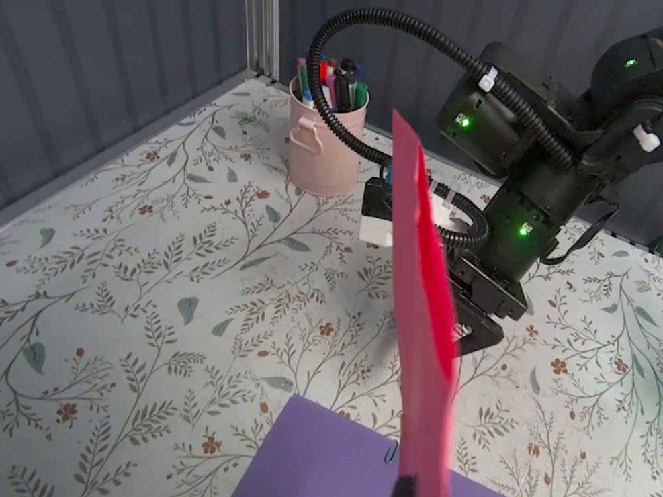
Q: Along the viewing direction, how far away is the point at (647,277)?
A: Estimated at 54.5 cm.
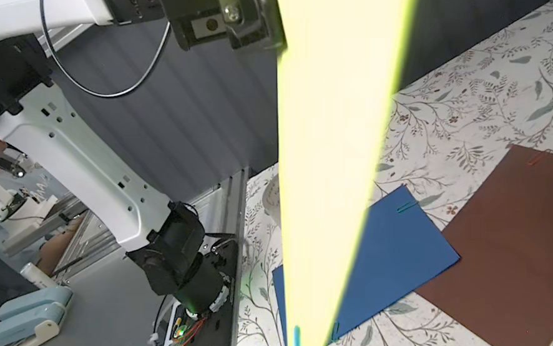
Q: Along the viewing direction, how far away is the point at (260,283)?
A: Estimated at 58.1 cm.
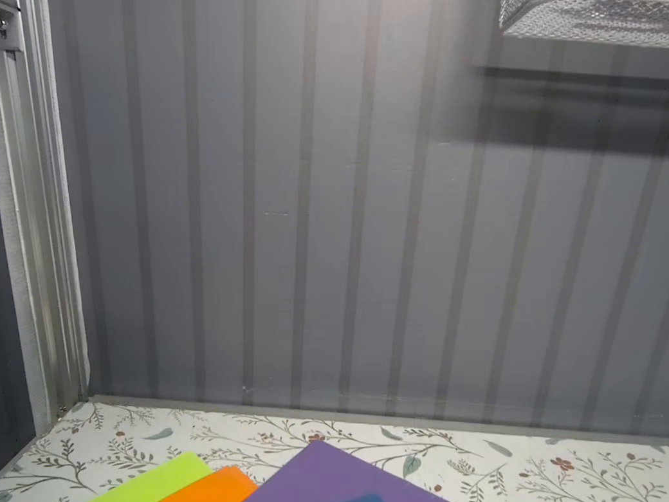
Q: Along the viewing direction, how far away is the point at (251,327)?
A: Estimated at 47.9 cm.
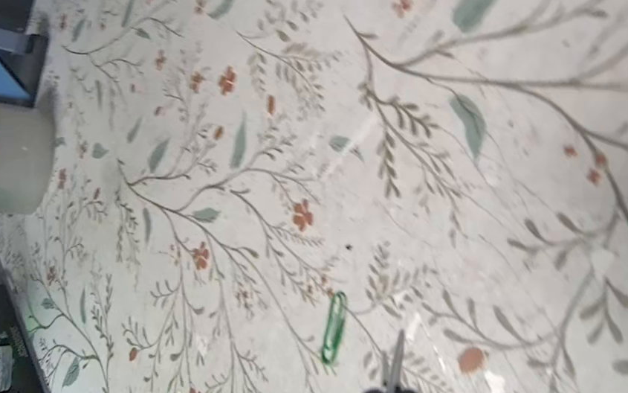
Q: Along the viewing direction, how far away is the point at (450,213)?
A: Estimated at 18.2 cm.
